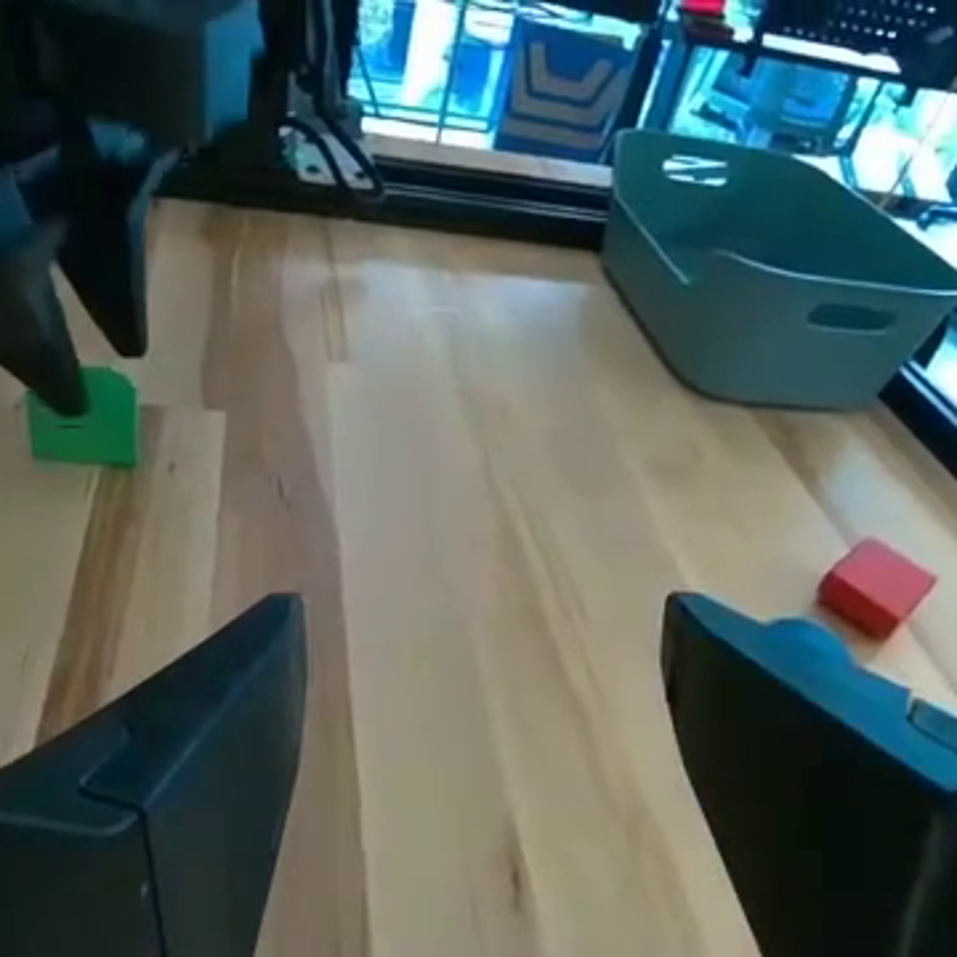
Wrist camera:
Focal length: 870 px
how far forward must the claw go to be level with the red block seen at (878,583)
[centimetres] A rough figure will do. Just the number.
19

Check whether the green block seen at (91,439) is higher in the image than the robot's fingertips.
yes

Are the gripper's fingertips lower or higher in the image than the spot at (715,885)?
higher

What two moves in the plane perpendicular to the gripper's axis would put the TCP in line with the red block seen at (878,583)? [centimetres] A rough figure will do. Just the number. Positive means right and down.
[16, 9]

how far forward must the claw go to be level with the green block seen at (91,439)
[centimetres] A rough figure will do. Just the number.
21

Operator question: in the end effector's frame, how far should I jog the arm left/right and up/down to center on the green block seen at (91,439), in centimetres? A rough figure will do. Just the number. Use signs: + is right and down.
[-13, 4]

